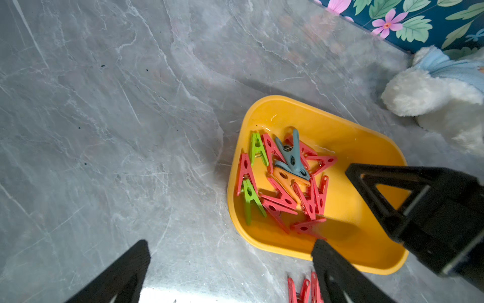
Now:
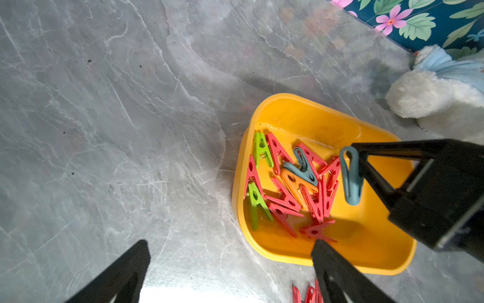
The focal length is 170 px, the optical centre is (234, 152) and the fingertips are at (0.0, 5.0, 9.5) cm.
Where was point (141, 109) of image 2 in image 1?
[147, 107]
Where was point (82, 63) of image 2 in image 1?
[96, 68]
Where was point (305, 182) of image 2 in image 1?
[297, 177]
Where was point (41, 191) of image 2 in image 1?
[58, 178]
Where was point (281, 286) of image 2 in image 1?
[276, 277]
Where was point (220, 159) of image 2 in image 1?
[218, 154]
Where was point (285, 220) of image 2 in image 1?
[278, 216]
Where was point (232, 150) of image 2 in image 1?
[229, 146]
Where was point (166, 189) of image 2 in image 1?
[167, 180]
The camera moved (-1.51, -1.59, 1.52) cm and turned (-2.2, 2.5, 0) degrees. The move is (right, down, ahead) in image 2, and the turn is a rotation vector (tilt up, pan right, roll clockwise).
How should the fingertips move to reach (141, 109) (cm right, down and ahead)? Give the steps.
Same point in image 1: (147, 107)
Lens distortion: small, but non-square pixels can throw off triangulation
Depth by eye ≈ 21.1 cm
Right of the camera ≈ -11.5 cm
Down from the camera ≈ -5.0 cm
From the fingertips = (right, down, depth) − fingertips = (-11.5, -5.0, 21.1) − (0.0, 5.0, 9.5) = (-11.5, -10.0, 11.6) cm
Would closing now pinch that exact spot? no
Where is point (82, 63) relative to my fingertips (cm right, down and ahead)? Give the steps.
Same point in image 1: (96, 68)
Lens distortion: small
With the camera's turn undone = (96, 68) rotated by (2.2, -2.5, 0) degrees = (80, 56)
Parallax in y = 56 − 63 = -7 px, too small to triangulate
Depth by eye ≈ 20.0 cm
Right of the camera ≈ -18.0 cm
Down from the camera ≈ -9.9 cm
From the fingertips = (right, down, depth) − fingertips = (-18.0, -9.9, 20.0) − (0.0, 5.0, 9.5) = (-18.0, -14.9, 10.5) cm
Would closing now pinch that exact spot? no
